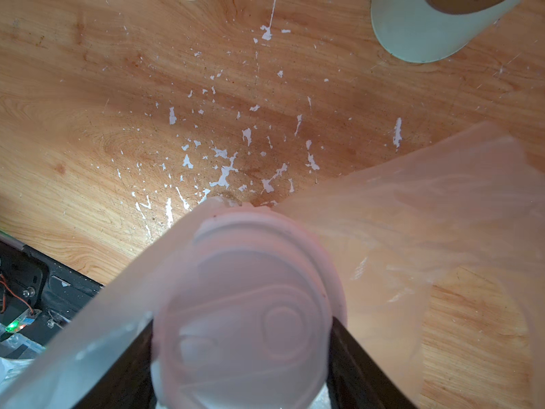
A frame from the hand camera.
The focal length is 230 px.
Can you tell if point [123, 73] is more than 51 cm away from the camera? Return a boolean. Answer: False
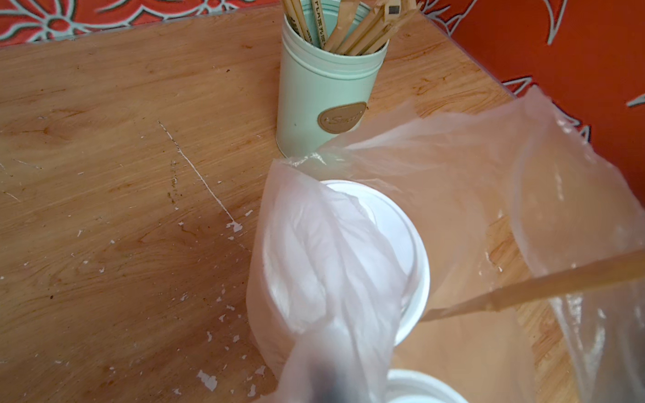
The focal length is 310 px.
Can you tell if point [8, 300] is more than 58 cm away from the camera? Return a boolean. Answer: False
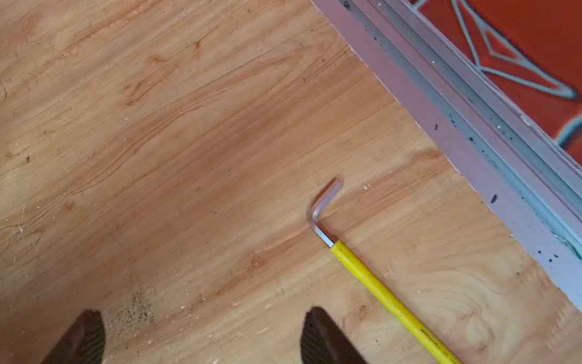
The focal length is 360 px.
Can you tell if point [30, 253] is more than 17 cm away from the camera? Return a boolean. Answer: True
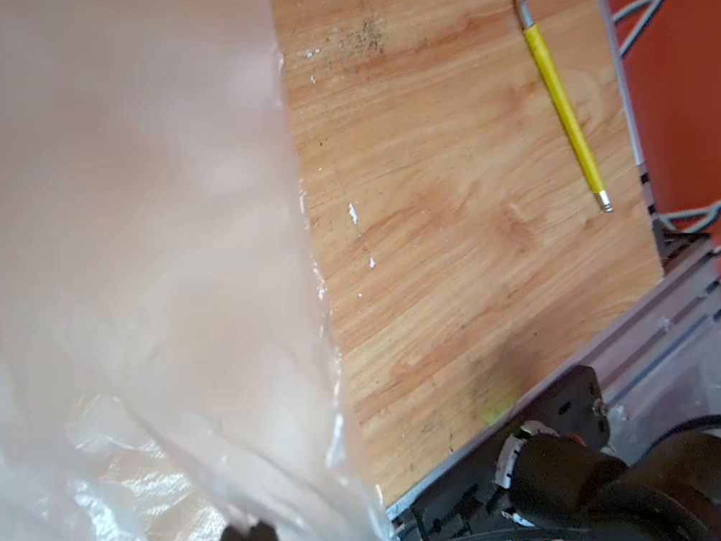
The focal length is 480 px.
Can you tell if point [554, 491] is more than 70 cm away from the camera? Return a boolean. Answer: False
